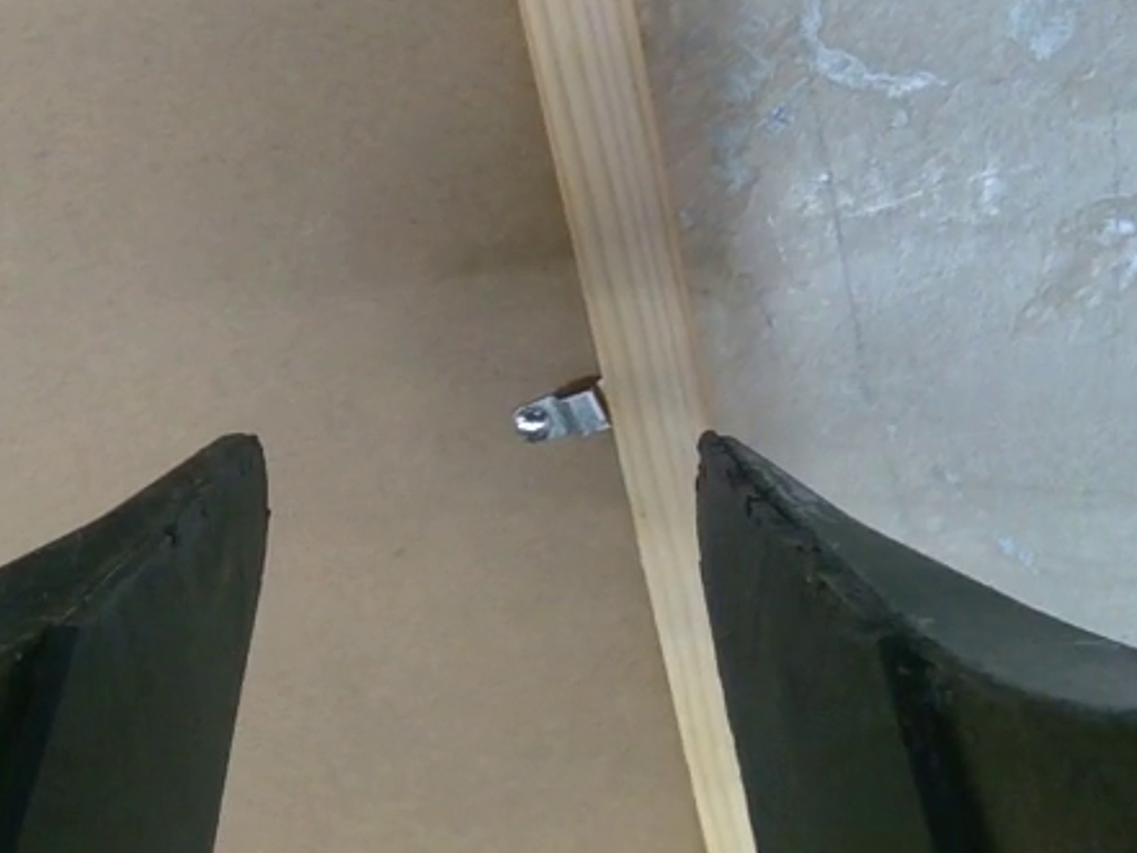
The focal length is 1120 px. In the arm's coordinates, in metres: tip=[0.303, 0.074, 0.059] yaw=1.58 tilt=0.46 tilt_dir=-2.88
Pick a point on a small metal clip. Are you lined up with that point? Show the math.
Small metal clip: pixel (568, 413)
Going straight down, the gripper lands at: (515, 327)
Offset right in the picture ≈ 0.010 m
Offset up in the picture ≈ -0.014 m
Picture right, in the arm's axes = (cos(yaw), sin(yaw)) = (cos(1.58), sin(1.58)) = (-0.009, 1.000)
Picture up, in the arm's axes = (-sin(yaw), cos(yaw)) = (-1.000, -0.009)
Move = offset right × picture right + offset up × picture up = 0.010 × (-0.009, 1.000) + (-0.014) × (-1.000, -0.009) = (0.014, 0.010) m
New position = tip + move = (0.303, 0.074) + (0.014, 0.010) = (0.317, 0.084) m
Distance to move = √(0.014² + 0.010²) = 0.017 m
Lined up (within 0.02 m)? 0.017 < 0.02, so yes
